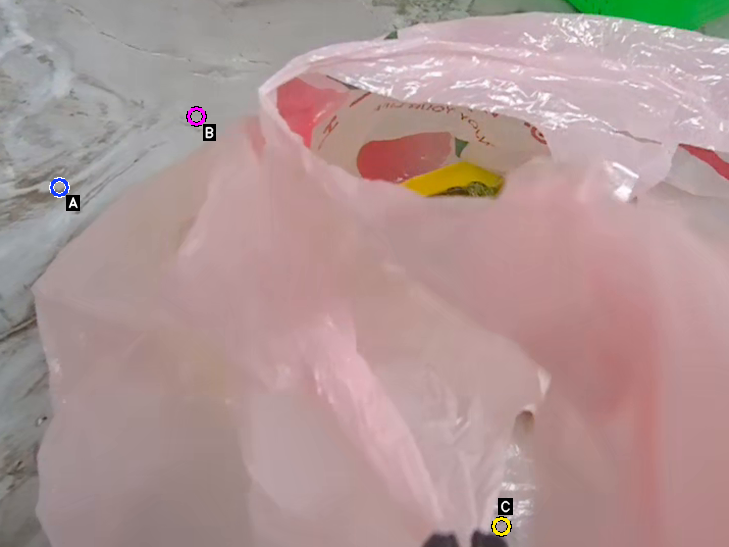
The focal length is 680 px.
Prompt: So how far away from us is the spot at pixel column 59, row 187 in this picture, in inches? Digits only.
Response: 14.3

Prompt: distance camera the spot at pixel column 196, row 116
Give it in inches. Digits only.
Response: 15.6

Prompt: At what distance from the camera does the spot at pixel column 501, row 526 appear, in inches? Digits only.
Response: 4.6

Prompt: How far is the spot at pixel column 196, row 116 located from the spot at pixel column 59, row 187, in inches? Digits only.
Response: 3.0

